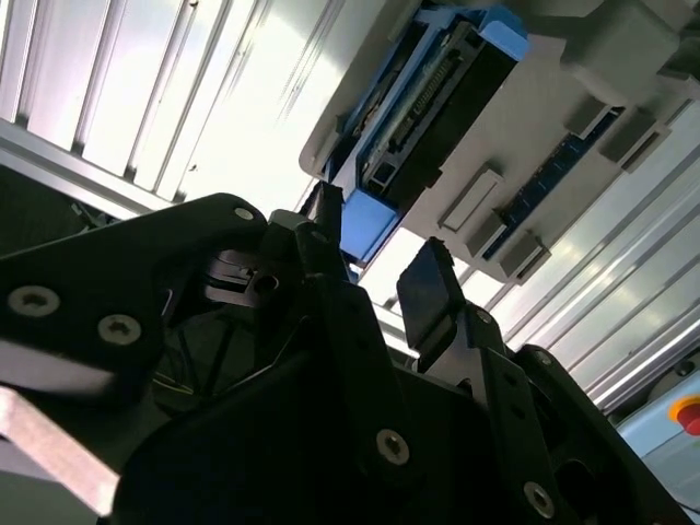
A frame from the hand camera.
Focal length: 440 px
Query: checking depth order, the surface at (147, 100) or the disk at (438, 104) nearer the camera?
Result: The disk at (438, 104)
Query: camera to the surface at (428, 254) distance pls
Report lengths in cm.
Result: 14.6 cm
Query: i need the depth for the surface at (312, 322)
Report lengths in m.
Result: 0.087 m
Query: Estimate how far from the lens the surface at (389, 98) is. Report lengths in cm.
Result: 18.9 cm
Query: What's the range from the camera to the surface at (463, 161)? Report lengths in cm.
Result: 31.5 cm
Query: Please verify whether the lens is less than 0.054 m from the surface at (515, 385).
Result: Nope
